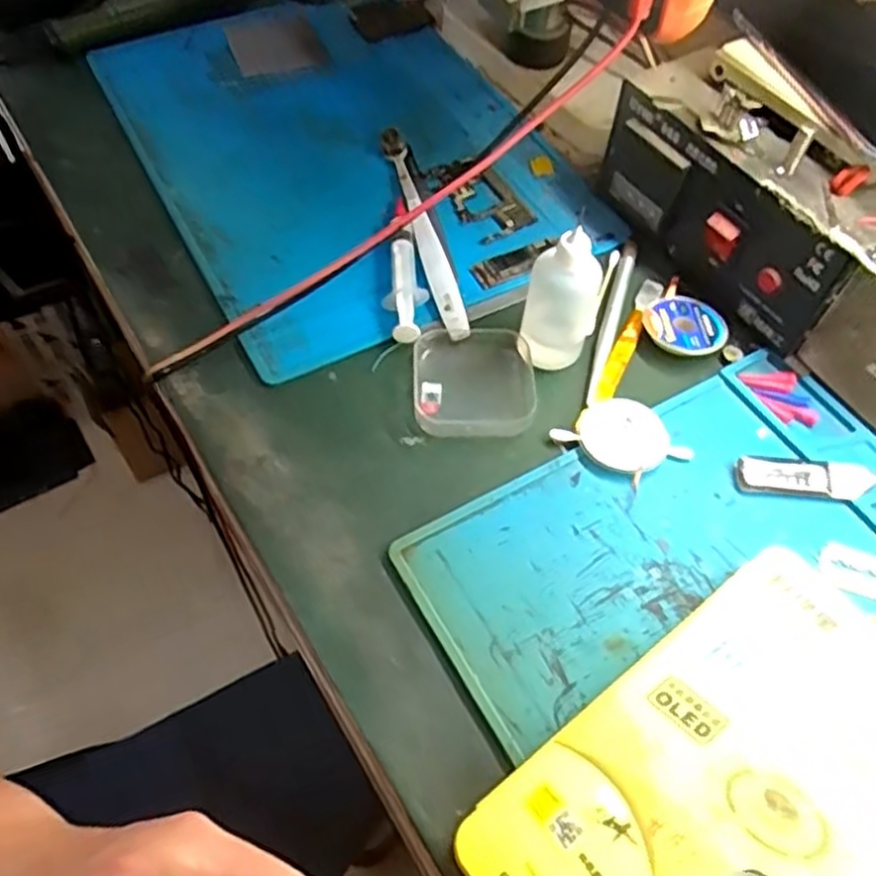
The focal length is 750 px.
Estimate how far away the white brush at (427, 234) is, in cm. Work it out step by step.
Edge pixels: (389, 127), (461, 339)
True size parallel to the image plane ≈ 13.7 cm
Size in the image = √((461 - 389)² + (339 - 127)²) = 224 px
Distance = focal length × true size / size in the image = 750 × 13.7 / 224 = 45.9 cm
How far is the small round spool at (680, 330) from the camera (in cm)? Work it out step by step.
Edge pixels: (643, 326), (727, 326)
True size parallel to the image plane ≈ 4.7 cm
Size in the image = 727 - 643 = 84 px
Distance = focal length × true size / size in the image = 750 × 4.7 / 84 = 42.0 cm
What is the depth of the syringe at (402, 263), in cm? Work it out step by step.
Edge pixels: (398, 199), (412, 343)
True size parallel to the image plane ≈ 8.5 cm
Size in the image = √((412 - 398)² + (343 - 199)²) = 145 px
Distance = focal length × true size / size in the image = 750 × 8.5 / 145 = 44.0 cm
